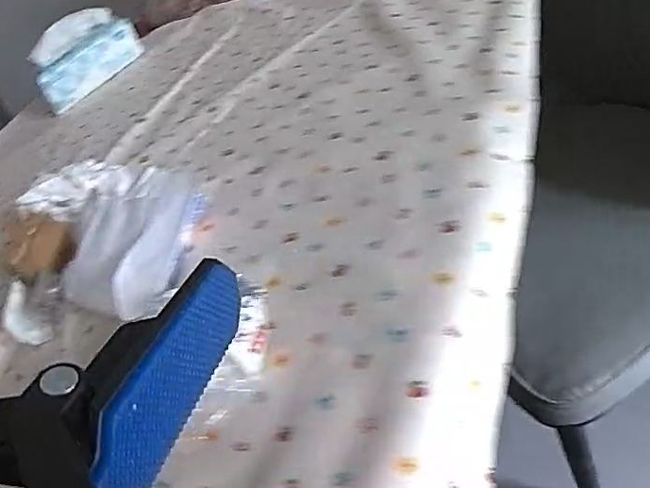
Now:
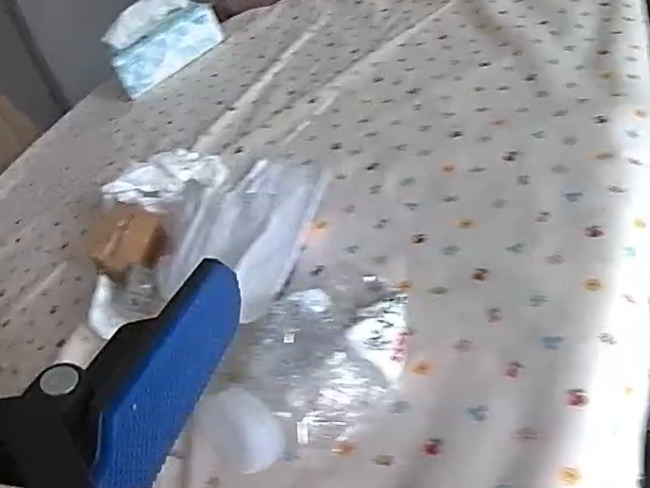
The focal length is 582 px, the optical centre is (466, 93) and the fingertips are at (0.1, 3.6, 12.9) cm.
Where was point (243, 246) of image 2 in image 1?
[125, 249]
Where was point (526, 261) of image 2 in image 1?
[383, 257]
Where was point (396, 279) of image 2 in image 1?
[265, 277]
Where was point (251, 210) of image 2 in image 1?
[136, 214]
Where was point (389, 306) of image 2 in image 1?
[247, 300]
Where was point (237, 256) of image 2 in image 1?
[119, 258]
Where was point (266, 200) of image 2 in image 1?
[148, 205]
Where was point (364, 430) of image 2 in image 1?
[227, 419]
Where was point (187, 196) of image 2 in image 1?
[88, 204]
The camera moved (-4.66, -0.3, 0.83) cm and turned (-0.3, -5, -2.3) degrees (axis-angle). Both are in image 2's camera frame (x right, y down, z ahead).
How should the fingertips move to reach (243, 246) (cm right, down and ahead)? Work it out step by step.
Match in image 1: (125, 249)
Lens distortion: too large to triangulate
Depth by eye ≈ 26.4 cm
Right of the camera ≈ -10.9 cm
Down from the camera ≈ 7.5 cm
Offset = (right, down, depth) - fingertips = (-10.9, 7.5, 26.4) - (0.1, 3.6, 12.9) = (-11.0, 3.9, 13.5) cm
If I closed now, would that point be between the fingertips? no
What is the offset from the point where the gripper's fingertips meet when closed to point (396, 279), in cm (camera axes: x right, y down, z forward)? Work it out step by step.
Match in image 1: (265, 277)
Lens distortion: too large to triangulate
Depth by eye ≈ 27.1 cm
Right of the camera ≈ -3.4 cm
Down from the camera ≈ 9.1 cm
Offset = (right, down, depth) - fingertips = (-3.4, 9.1, 27.1) - (0.1, 3.6, 12.9) = (-3.5, 5.5, 14.2) cm
If I closed now, would that point be between the fingertips? no
